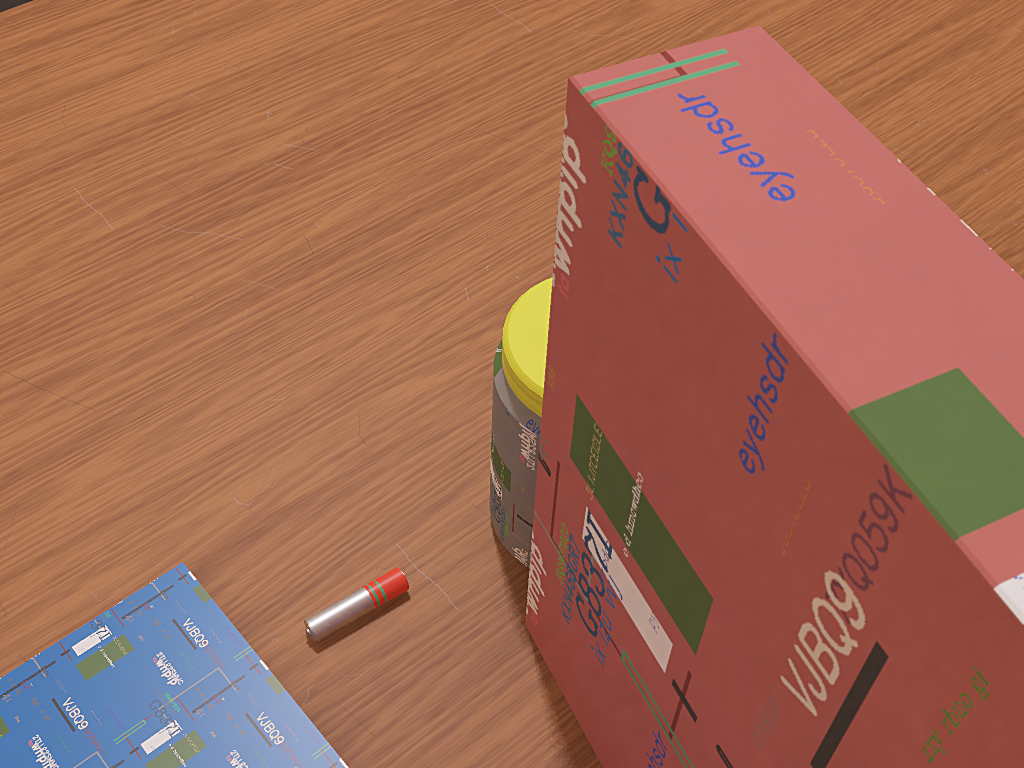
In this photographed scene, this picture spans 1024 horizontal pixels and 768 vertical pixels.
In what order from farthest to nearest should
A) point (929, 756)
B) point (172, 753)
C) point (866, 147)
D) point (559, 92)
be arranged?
point (559, 92), point (172, 753), point (866, 147), point (929, 756)

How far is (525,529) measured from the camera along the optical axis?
1.611 ft

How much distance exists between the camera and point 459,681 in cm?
48.2

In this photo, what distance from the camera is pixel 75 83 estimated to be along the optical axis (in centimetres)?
72.2

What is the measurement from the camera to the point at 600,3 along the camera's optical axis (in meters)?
0.79

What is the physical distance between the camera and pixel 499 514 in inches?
19.91

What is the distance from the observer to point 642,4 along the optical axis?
79.3 cm

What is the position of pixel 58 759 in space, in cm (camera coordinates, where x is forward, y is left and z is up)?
(44.7, 16.7, -13.8)

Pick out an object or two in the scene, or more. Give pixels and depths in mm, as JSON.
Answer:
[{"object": "battery", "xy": [356, 605], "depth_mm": 492}]

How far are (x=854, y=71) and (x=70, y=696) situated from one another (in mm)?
572

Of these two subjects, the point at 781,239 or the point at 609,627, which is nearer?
the point at 781,239

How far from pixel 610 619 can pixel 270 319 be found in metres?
0.28

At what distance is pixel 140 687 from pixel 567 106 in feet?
0.97

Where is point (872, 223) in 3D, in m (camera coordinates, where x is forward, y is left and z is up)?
(0.261, -0.078, 0.035)

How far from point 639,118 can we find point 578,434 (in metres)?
0.12

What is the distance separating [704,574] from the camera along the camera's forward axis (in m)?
0.31

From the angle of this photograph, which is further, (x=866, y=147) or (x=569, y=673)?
(x=569, y=673)

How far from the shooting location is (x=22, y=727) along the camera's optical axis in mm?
455
